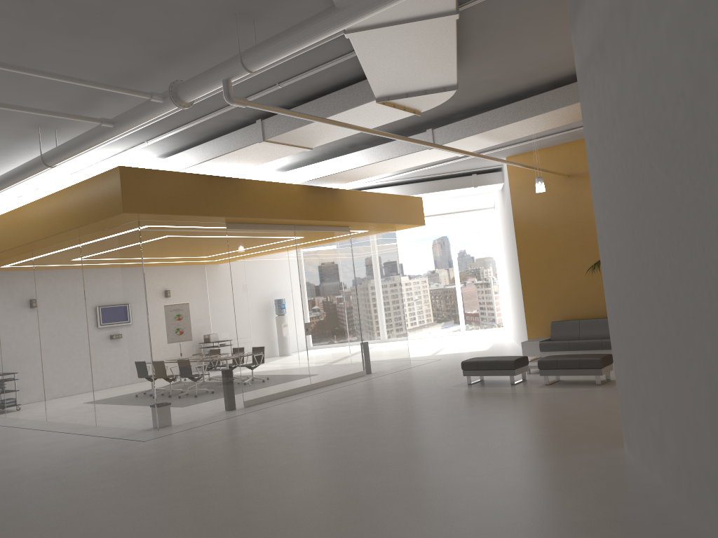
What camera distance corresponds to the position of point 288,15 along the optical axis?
238 inches

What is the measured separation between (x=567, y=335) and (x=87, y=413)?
9.34 metres

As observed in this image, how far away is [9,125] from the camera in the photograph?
8304 mm

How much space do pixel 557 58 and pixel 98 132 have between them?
19.2 feet

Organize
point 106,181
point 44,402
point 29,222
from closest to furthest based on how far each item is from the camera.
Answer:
point 106,181, point 29,222, point 44,402

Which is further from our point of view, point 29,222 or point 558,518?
point 29,222

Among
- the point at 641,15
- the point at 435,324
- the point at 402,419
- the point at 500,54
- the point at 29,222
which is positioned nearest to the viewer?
the point at 641,15

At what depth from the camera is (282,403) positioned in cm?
1090

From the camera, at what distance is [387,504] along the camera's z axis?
16.6ft

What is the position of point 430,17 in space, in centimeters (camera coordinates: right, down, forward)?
(63, -223, 552)

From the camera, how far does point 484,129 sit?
9593mm

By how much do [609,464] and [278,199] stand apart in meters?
7.61

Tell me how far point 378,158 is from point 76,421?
717 centimetres

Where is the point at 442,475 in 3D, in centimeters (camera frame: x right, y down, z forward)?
(76, 189, 569)

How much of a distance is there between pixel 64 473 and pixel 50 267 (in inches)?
211

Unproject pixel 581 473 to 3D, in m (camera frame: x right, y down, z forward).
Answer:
(1.90, 1.75, 5.31)

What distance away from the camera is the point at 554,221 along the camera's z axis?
1343 cm

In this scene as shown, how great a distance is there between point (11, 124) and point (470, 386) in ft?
26.1

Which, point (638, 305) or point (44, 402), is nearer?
point (638, 305)

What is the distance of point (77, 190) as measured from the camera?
386 inches

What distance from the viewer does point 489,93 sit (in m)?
9.22

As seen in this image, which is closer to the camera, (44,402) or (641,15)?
(641,15)

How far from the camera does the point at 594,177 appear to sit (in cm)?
585
